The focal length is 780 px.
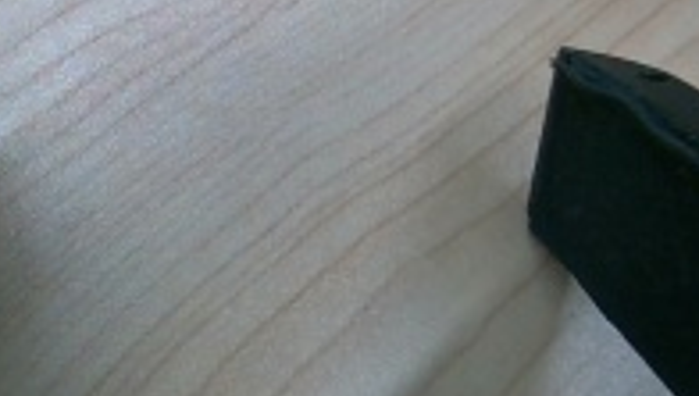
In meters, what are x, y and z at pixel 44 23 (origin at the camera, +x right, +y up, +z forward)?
(-0.043, 0.025, 0.103)

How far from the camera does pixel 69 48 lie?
10.2 centimetres

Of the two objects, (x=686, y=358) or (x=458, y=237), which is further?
(x=458, y=237)

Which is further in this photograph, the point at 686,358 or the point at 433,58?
the point at 433,58

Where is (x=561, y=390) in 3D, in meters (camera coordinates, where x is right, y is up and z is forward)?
(0.024, -0.022, 0.101)

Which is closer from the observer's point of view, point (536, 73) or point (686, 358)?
point (686, 358)

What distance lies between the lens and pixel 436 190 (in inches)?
4.18

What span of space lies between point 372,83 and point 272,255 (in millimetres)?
28

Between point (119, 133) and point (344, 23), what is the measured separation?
36 mm

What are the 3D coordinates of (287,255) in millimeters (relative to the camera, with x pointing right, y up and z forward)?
(-8, -7, 99)

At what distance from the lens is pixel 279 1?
0.364 feet

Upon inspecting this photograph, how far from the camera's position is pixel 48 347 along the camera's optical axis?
90mm

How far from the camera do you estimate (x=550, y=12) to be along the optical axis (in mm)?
119

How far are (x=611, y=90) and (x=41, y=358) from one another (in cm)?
6.9

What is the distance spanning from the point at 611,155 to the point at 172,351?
0.053m

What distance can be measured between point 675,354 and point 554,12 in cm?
5.8

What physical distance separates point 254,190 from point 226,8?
0.092 feet

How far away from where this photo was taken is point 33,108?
0.098 m

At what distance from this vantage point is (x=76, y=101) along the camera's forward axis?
10.0 centimetres

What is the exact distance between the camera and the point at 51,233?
94mm

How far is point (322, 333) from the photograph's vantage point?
97 mm
